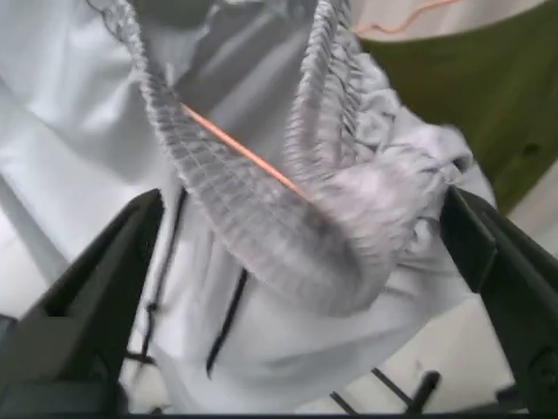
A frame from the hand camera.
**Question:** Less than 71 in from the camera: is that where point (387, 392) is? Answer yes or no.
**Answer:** yes

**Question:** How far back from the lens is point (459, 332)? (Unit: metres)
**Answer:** 1.269 m

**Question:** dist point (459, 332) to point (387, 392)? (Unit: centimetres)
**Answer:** 35.4 cm

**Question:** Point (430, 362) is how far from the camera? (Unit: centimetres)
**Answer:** 119.1 cm

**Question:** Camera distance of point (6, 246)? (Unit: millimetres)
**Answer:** 1124 mm

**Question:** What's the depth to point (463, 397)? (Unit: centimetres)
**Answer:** 114.6 cm

